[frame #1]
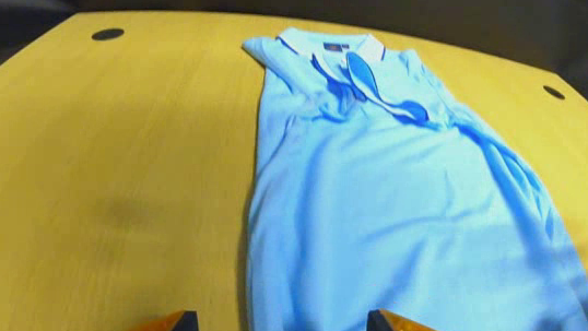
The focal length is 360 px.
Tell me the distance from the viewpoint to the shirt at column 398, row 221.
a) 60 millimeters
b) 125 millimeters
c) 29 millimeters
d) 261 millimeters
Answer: d
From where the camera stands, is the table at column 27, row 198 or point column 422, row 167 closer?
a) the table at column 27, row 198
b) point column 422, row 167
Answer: a
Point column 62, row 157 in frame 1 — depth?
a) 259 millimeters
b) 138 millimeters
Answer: a
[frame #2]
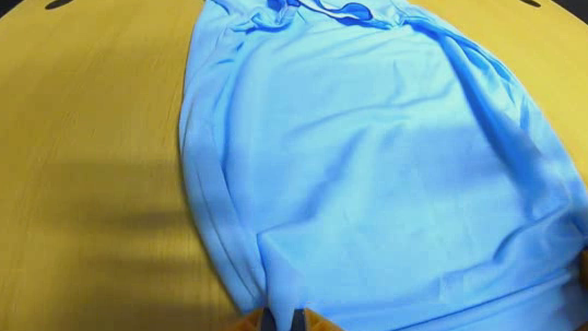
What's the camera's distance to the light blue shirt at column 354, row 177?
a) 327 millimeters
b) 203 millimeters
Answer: b
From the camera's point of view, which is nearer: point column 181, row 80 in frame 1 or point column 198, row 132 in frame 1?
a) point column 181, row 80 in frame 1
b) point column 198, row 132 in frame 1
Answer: b
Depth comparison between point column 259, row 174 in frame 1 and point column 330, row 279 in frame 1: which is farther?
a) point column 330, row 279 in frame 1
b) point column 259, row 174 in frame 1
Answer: b
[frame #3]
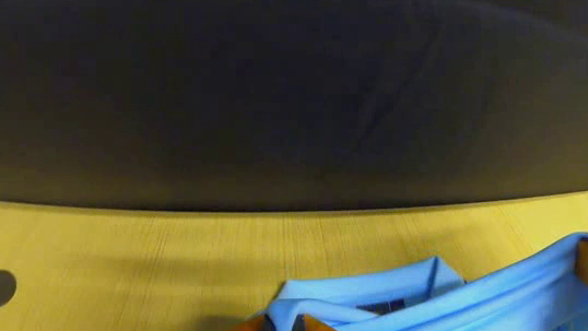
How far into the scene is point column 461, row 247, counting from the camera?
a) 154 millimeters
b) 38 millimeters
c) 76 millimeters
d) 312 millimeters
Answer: d
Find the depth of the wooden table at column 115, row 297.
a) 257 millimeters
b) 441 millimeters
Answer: a
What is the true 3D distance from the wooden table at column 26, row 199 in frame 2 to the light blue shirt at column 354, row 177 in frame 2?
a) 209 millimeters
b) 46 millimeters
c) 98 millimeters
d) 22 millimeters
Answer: a
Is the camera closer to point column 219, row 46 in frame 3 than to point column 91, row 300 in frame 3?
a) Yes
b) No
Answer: a
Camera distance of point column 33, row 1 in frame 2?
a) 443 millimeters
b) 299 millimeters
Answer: a
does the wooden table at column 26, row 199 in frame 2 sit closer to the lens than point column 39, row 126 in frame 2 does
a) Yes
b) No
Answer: a
